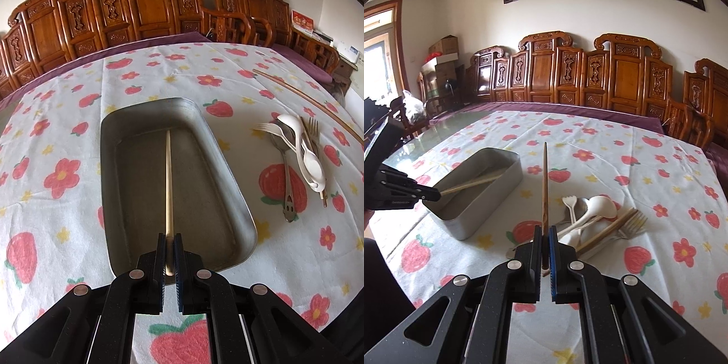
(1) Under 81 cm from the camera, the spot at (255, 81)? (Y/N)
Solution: Y
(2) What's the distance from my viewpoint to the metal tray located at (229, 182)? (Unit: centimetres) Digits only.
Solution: 17.2
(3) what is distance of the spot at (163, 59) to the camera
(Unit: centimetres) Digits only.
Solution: 41.7
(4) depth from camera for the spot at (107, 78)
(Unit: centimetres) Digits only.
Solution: 37.0
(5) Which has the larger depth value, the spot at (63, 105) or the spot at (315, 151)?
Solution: spot at (63, 105)
